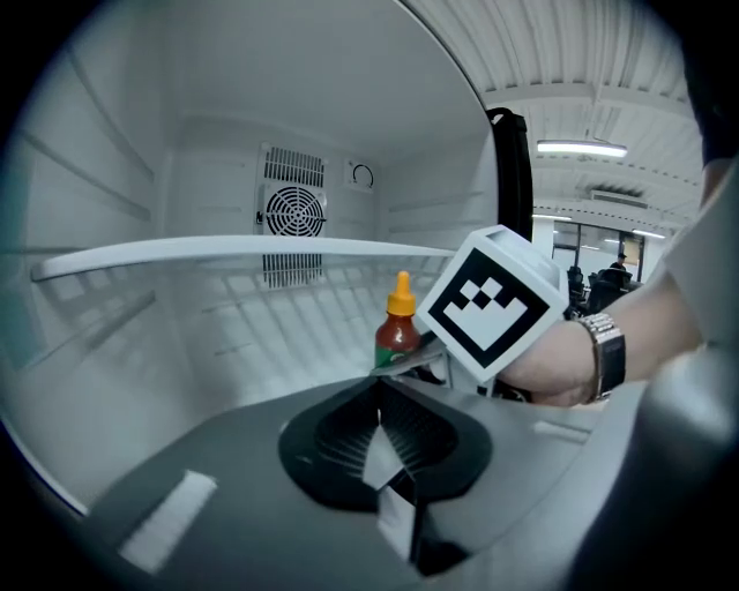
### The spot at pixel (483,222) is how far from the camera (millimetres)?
203 mm

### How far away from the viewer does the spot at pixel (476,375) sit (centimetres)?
9.2 cm

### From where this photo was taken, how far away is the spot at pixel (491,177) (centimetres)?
18.3 cm

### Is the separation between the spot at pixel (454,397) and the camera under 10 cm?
Yes

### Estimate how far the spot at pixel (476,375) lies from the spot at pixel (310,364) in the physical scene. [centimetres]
25.9 cm

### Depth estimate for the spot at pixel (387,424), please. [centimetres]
9.4 cm

